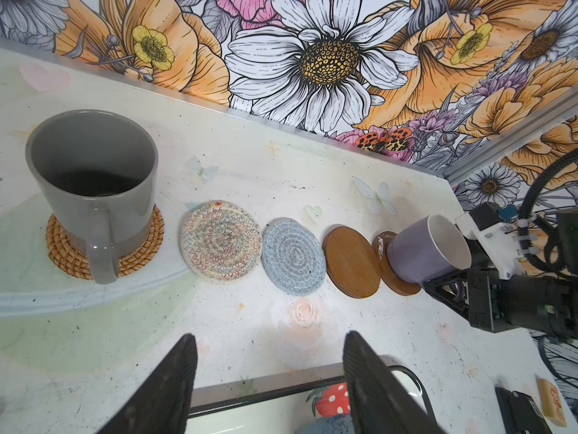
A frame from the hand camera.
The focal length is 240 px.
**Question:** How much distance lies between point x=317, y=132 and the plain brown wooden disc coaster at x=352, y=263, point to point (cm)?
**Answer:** About 31 cm.

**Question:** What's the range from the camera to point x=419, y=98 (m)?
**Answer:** About 0.53 m.

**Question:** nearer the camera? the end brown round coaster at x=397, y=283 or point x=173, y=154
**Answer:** Should be point x=173, y=154.

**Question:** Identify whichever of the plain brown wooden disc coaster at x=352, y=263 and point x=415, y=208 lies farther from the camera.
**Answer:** Point x=415, y=208 lies farther out.

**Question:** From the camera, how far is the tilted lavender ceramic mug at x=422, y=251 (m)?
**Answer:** Roughly 0.39 m.

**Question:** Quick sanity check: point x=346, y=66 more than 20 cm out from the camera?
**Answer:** yes

